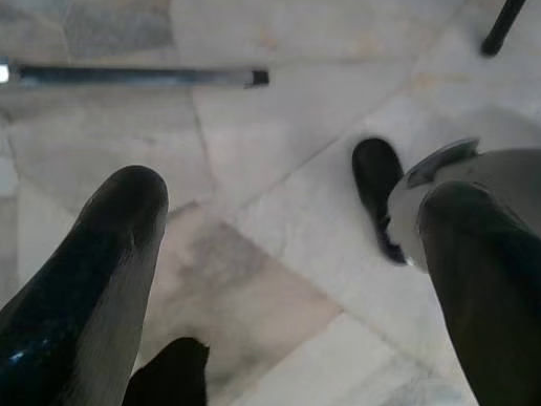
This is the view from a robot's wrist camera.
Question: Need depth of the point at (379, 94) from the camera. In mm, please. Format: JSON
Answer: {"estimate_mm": 545}

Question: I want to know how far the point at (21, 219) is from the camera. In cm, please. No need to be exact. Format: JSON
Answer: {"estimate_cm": 53}

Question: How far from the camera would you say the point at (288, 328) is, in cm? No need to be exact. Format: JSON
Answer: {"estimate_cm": 57}

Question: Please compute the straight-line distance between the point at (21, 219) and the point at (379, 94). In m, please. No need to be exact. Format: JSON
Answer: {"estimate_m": 0.49}

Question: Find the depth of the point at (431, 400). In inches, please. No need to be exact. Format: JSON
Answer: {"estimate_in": 23}

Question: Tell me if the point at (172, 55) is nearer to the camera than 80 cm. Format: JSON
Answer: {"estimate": true}

